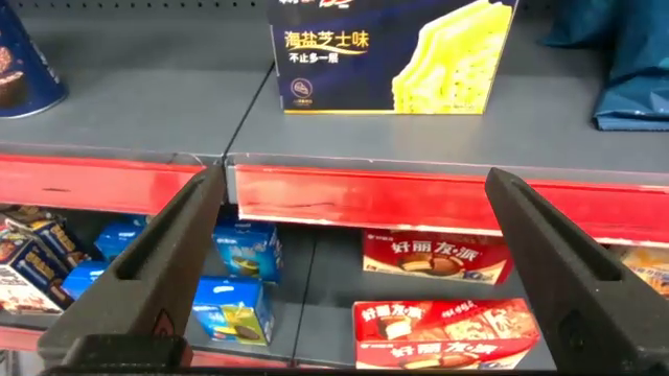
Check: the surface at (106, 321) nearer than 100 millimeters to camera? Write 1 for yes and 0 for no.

1

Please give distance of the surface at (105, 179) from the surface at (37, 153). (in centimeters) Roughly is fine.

about 6 centimeters

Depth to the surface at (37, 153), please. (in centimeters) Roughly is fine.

about 26 centimeters

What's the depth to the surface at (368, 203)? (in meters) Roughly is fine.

about 0.25 meters

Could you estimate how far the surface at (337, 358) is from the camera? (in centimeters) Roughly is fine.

about 52 centimeters

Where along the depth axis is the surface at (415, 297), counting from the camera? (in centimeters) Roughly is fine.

about 58 centimeters

